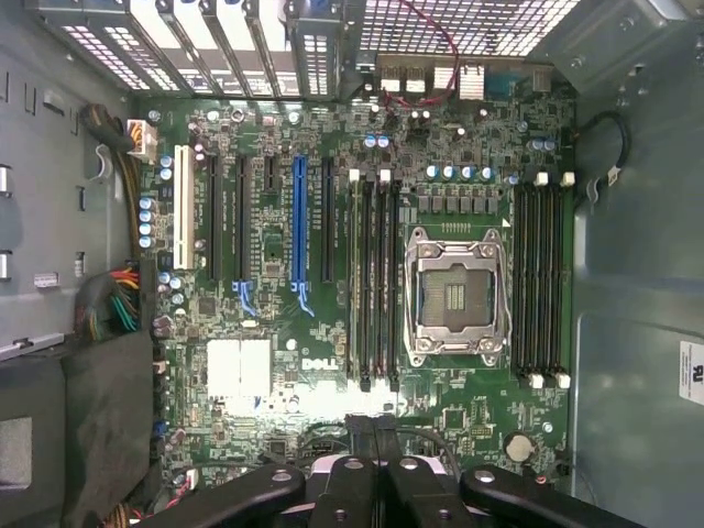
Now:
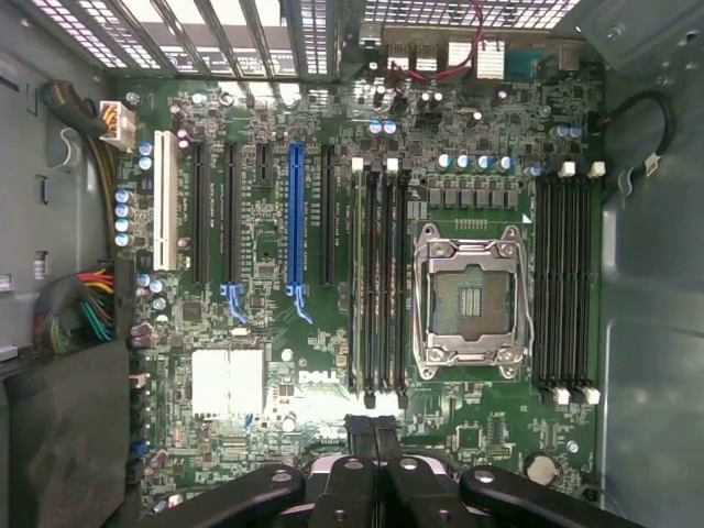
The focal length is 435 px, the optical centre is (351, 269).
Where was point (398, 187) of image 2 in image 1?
[391, 195]
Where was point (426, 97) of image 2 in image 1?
[415, 114]
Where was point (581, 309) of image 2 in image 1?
[555, 304]
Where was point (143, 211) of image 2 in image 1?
[163, 216]
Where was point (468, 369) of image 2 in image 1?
[453, 357]
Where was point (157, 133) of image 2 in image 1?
[177, 147]
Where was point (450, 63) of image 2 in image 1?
[436, 85]
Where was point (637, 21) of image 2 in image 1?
[593, 54]
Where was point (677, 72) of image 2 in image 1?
[631, 96]
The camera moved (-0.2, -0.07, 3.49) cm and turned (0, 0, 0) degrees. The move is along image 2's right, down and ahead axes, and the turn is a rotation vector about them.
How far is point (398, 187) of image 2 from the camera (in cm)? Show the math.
Same point in image 1: (391, 195)
Lens distortion: small
With the camera's turn undone = (391, 195) rotated by (0, 0, 0) degrees = (391, 195)
Parallax in y = 195 - 187 = 8 px, too small to triangulate
Estimated depth ≈ 28.5 cm
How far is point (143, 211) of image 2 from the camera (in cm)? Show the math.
Same point in image 1: (163, 216)
Lens distortion: small
With the camera's turn undone = (163, 216) rotated by (0, 0, 0) degrees = (163, 216)
Parallax in x = 163 - 143 = 20 px
Pixels from centre = 163 - 351 = -188 px
Depth = (focal length · move right - pixels from centre · move ahead) / parallax = (435 · (-0.2) - (-188) · 3.49) / 20 = (-87 - (-656.12)) / 20 = 569.12 / 20 = 28.5 cm
